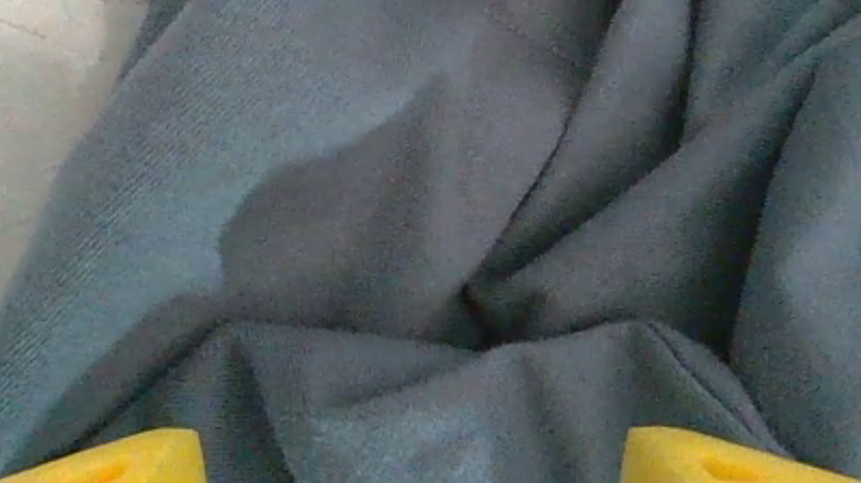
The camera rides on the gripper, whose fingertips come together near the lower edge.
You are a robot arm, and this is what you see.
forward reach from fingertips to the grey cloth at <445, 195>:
2 inches.
